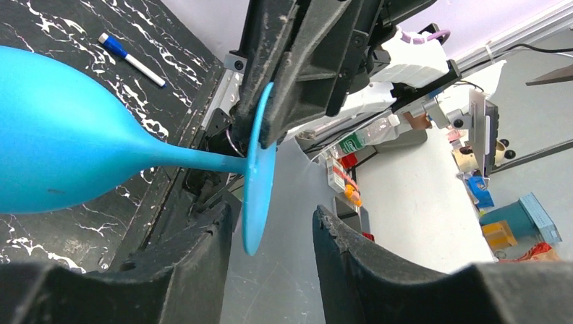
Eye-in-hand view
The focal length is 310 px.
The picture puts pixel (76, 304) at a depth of 1.5 inches.
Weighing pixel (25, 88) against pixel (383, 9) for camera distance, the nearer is pixel (25, 88).
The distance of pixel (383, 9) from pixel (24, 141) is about 9.3 inches.
